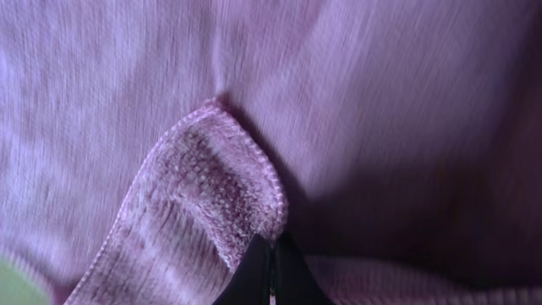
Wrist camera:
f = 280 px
The lateral move that lines the hand up with the green cloth at (19, 292) is 13.5 centimeters to the left.
For the fingers to point right at the green cloth at (19, 292), the wrist-cam view says move down.
The photo places the green cloth at (19, 292) at a depth of 14.9 centimeters.
